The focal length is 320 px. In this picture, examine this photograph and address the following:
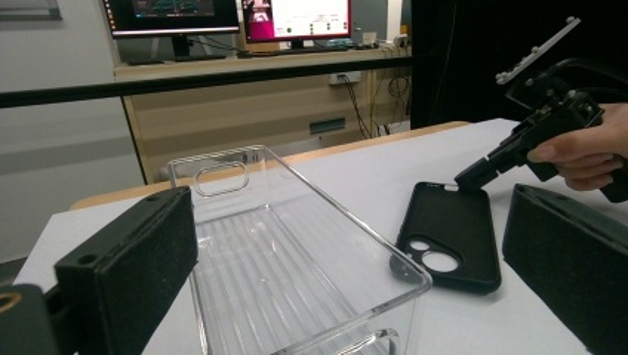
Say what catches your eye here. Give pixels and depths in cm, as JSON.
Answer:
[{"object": "tray", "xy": [296, 252], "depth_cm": 29.0}]

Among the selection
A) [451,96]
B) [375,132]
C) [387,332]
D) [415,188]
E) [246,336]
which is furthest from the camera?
[375,132]

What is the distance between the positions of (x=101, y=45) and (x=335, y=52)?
3.392 feet

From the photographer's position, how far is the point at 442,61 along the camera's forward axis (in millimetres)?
1463

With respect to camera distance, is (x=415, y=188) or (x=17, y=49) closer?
(x=415, y=188)

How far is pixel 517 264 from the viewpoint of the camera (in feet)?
0.280

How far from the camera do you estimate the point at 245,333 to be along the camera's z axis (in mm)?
212

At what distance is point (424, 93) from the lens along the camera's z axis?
5.091 feet

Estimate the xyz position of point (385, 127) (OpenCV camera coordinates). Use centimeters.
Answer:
(41.2, -28.6, 186.6)

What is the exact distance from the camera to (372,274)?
0.621 ft

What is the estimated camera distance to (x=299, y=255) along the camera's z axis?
28.5cm

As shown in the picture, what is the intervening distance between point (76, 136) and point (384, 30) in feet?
9.058

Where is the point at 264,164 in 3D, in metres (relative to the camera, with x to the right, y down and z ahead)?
(-0.055, -0.013, 0.349)

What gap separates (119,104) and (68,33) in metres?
0.270

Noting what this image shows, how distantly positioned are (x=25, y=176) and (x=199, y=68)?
75.2cm

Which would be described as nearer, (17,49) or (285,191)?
(285,191)

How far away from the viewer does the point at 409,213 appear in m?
0.328

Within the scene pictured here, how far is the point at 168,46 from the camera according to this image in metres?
1.892
